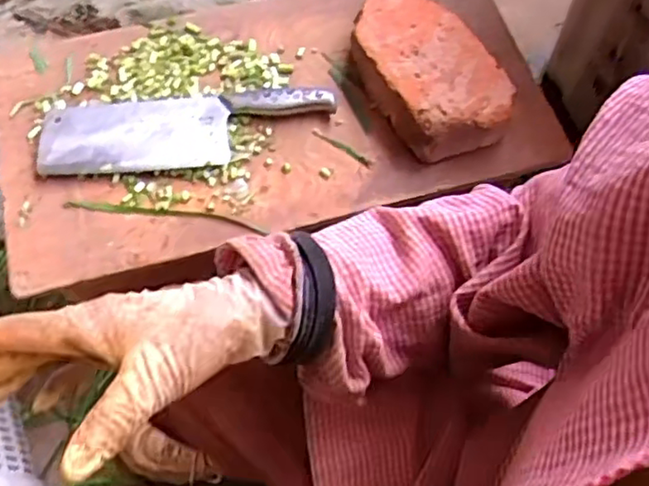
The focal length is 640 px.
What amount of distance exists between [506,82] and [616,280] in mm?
432

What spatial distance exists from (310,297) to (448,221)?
9.5 cm

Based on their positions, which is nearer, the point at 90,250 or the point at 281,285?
the point at 281,285

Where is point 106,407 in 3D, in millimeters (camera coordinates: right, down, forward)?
(-98, 74, 291)

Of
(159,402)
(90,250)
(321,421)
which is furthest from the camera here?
(90,250)

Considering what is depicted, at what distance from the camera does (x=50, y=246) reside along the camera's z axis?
635 millimetres

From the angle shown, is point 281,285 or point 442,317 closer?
point 281,285

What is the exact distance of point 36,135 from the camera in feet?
2.214

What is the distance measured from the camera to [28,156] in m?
0.670

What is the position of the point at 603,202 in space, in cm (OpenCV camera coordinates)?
(11.3, -1.6, 26.1)

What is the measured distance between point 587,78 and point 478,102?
1.408 ft

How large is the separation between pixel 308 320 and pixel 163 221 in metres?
0.354

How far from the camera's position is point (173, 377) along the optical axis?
305 millimetres

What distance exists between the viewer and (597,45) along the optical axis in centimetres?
93.2

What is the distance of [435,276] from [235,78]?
0.432 metres

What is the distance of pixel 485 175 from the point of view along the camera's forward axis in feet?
2.228

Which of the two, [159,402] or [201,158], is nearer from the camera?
[159,402]

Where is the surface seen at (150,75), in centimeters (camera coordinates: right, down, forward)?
(-19.5, -18.7, 71.2)

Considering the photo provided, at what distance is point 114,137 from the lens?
0.677m

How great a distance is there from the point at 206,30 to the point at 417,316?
0.504m

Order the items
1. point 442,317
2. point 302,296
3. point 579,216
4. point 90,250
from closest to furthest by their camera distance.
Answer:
point 579,216 < point 302,296 < point 442,317 < point 90,250

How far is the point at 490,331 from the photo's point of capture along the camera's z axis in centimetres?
35.1

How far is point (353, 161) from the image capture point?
683 mm
